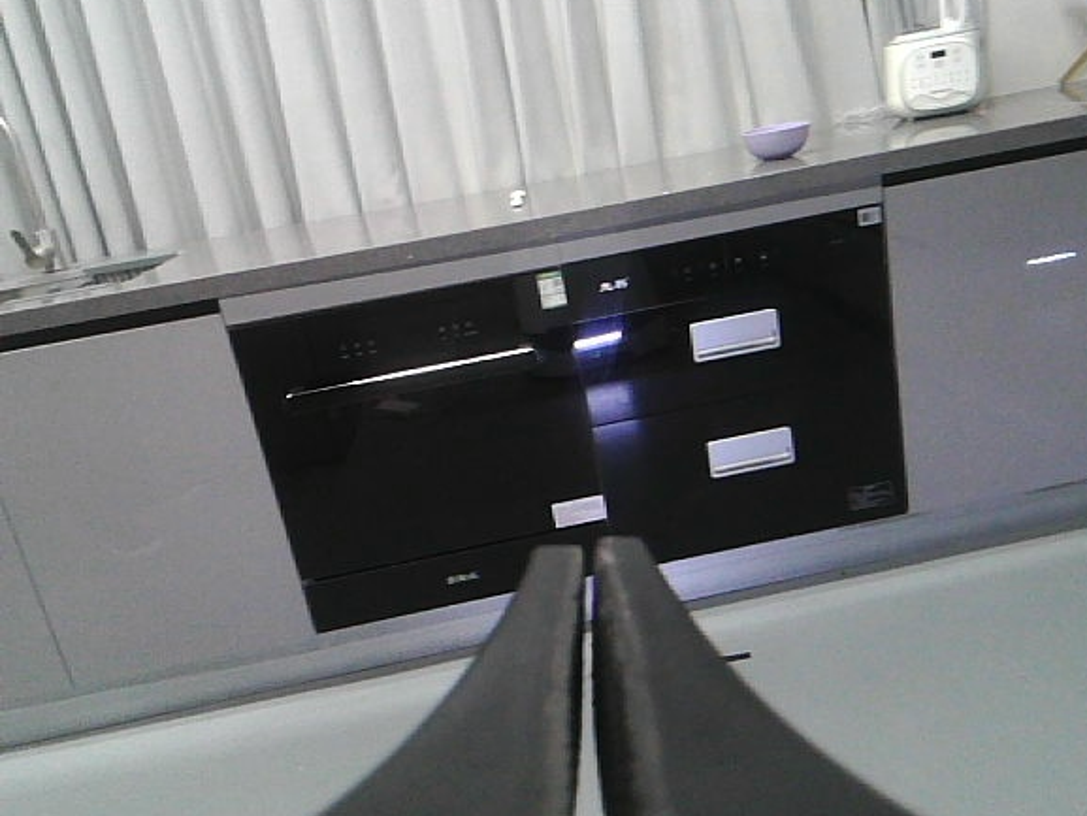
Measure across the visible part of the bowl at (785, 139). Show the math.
Physical size ≈ 11.4 cm
Opposite edges: (746, 146), (807, 136)
Size in pixels = √((807 - 746)² + (146 - 136)²) = 62 px
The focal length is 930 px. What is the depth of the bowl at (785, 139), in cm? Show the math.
Distance from the camera = focal length · physical size / size in pixels = 930 · 11.4 / 62 = 171.0 cm
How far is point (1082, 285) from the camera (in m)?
1.73
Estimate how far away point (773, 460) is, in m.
1.78
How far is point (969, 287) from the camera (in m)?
1.71
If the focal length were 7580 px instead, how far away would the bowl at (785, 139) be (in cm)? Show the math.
Distance from the camera = focal length · physical size / size in pixels = 7580 · 11.4 / 62 = 1393.7 cm
